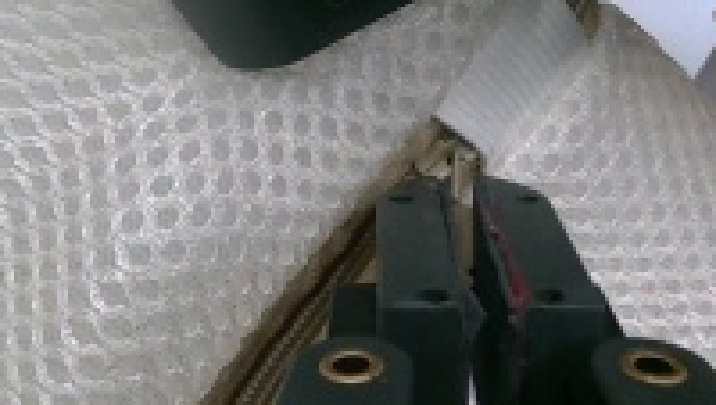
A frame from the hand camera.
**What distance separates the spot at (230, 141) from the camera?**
Around 11.4 centimetres.

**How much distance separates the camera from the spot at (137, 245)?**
Around 11.5 centimetres.

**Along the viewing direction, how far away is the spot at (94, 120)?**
Around 11.2 centimetres.

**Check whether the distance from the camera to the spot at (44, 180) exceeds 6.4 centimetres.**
Yep.

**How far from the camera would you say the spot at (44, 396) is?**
Around 11.6 centimetres.

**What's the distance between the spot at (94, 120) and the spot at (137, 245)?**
Around 1.9 centimetres.

